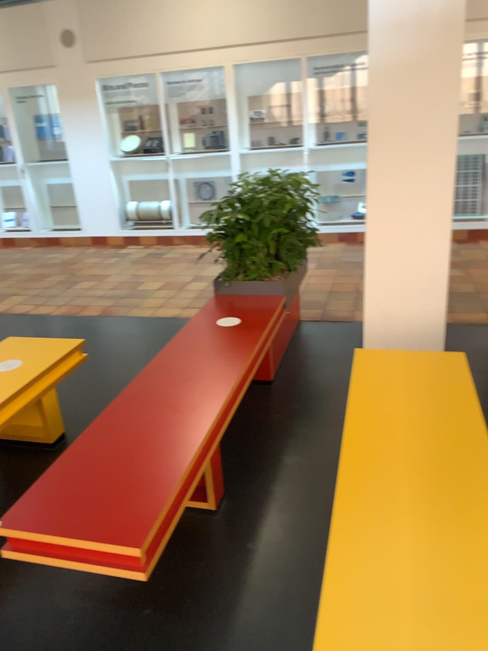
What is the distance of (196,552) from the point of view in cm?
209

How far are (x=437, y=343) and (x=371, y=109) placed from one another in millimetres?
1532

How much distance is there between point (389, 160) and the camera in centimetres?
318

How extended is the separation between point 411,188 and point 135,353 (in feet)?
7.13

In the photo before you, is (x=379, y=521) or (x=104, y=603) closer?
(x=379, y=521)

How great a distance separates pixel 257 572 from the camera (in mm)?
1975

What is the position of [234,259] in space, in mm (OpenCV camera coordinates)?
(-61, -399, 3639)

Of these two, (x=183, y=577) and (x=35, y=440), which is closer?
(x=183, y=577)

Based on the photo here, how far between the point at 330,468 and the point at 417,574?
113 centimetres

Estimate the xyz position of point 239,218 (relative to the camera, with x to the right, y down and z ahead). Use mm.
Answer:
(-26, -661, 3568)

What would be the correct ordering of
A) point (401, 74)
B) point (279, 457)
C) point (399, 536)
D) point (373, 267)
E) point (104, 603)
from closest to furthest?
point (399, 536)
point (104, 603)
point (279, 457)
point (401, 74)
point (373, 267)

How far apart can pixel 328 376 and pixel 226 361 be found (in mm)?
928

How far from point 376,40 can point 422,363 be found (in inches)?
71.7

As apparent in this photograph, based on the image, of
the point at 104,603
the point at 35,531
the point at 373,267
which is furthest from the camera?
the point at 373,267

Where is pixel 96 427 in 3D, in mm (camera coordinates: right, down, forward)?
(-587, 436, 2156)

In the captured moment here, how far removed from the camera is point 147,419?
85.9 inches

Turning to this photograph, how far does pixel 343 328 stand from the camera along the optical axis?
4035 millimetres

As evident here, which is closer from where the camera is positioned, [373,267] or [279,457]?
[279,457]

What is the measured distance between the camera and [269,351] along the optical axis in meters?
3.16

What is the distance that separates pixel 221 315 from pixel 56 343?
0.96 m

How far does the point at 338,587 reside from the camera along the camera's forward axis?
1.35 m

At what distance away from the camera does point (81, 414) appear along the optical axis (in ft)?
10.4

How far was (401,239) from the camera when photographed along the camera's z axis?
10.9 feet
